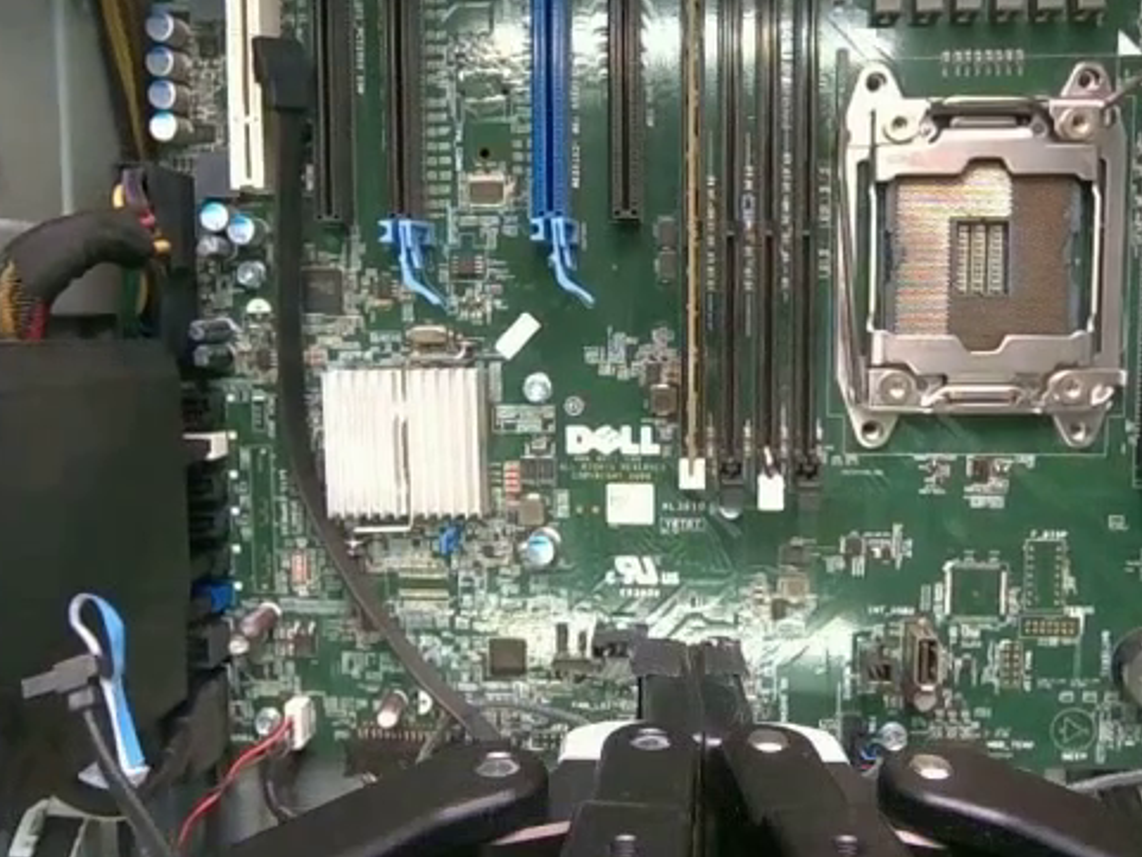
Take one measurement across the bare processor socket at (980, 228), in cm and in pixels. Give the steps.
True size ≈ 8.5 cm
Edge pixels: (980, 98), (980, 414)
Apparent size = 414 - 98 = 316 px
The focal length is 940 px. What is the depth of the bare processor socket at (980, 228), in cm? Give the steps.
Depth = focal length · true size / apparent size = 940 · 8.5 / 316 = 25.3 cm
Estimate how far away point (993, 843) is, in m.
0.091
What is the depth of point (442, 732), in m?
0.273
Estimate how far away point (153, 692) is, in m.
0.236
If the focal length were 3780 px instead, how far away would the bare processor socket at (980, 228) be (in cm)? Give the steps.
Depth = focal length · true size / apparent size = 3780 · 8.5 / 316 = 101.7 cm
